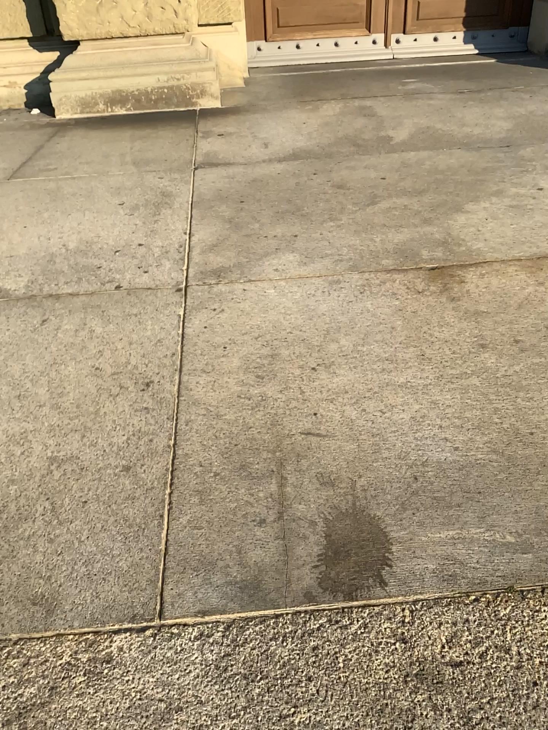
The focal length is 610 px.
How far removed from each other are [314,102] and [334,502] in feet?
13.5

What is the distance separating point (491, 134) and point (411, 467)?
3.05m

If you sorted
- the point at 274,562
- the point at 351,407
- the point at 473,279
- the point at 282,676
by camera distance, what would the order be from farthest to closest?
1. the point at 473,279
2. the point at 351,407
3. the point at 274,562
4. the point at 282,676

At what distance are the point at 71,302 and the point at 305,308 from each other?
873mm

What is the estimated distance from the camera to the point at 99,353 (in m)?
1.96

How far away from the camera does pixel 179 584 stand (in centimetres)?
123

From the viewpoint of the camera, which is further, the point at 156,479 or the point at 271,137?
the point at 271,137

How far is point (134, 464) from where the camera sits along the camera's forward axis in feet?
5.05

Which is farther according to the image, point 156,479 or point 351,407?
point 351,407

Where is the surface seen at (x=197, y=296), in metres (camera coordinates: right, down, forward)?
(-0.28, -0.22, 2.24)

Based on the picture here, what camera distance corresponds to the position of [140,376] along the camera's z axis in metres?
1.85

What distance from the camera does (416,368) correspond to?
1822 millimetres

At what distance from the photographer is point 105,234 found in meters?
2.75

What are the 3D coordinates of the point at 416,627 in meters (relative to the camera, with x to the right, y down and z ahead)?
(0.27, 0.51, 1.14)

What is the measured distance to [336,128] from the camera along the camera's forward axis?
4078 mm

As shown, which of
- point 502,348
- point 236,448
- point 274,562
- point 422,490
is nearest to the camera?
point 274,562

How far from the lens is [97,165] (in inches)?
142

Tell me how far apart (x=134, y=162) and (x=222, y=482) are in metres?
2.68

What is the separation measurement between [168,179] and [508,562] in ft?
8.90

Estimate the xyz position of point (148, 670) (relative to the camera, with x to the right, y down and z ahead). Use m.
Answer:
(-0.23, 0.57, 1.10)

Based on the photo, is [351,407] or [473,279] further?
[473,279]

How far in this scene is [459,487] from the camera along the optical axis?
142cm

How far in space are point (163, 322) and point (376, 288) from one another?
79 centimetres
